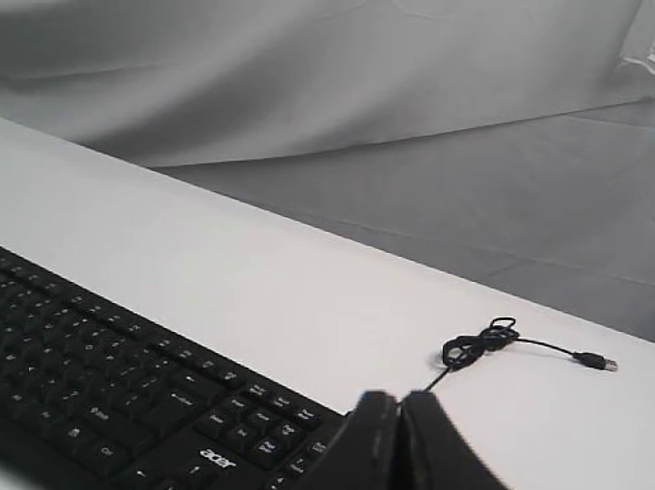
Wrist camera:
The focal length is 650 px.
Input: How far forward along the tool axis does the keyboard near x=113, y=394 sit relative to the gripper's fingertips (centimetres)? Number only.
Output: 23
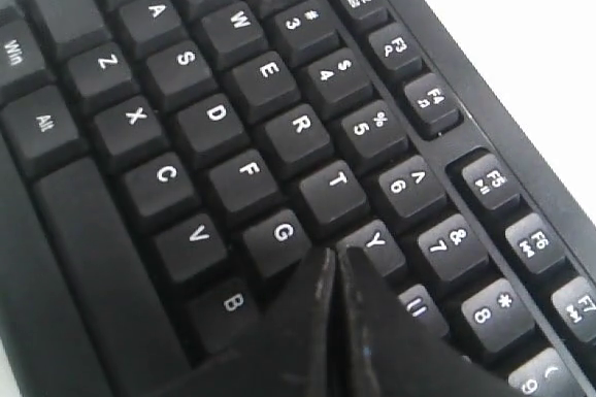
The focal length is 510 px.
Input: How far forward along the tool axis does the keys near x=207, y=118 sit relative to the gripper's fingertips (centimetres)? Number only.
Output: 3
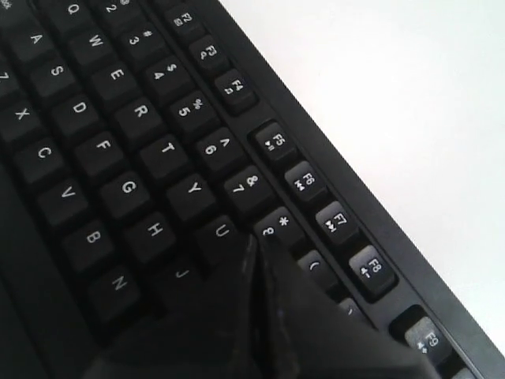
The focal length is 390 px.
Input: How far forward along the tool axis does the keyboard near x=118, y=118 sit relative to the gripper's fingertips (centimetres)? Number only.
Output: 5
